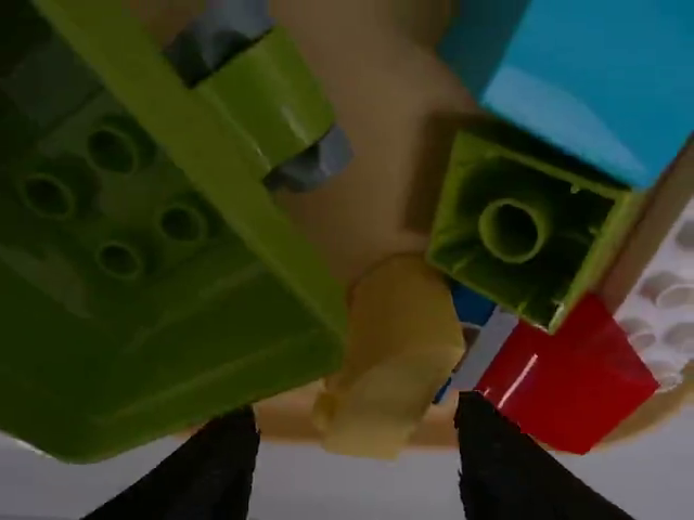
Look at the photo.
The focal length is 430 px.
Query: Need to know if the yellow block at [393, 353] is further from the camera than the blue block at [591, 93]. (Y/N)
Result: Y
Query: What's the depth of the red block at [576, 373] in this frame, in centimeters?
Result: Roughly 10 cm from the viewpoint.
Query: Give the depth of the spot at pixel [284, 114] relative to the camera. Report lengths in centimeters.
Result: The spot at pixel [284, 114] sits about 7 cm away.
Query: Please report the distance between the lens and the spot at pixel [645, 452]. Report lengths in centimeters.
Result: Looks like 18 cm.
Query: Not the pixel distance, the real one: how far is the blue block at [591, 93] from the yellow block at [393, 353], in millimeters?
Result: That's roughly 59 mm.
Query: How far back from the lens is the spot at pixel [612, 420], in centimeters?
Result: It's roughly 10 cm from the lens.
